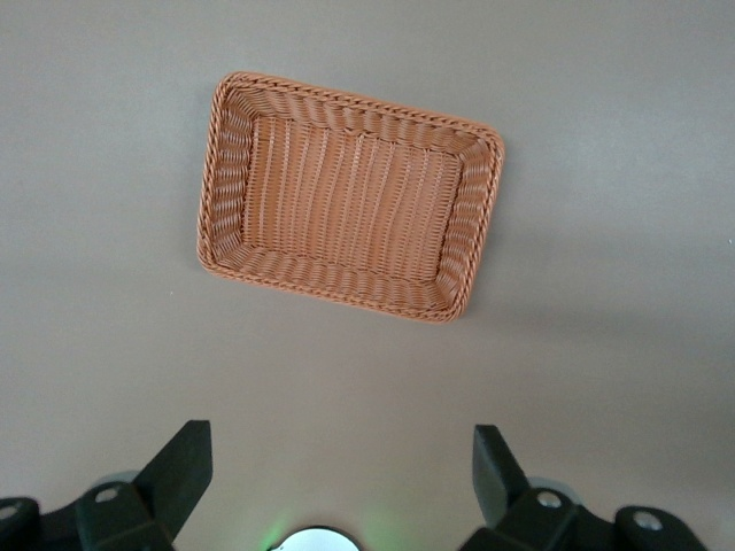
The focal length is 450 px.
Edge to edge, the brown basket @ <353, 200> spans 9.5 in.
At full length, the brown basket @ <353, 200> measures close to 13.4 in.
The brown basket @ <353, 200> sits 23.2 in from the camera.
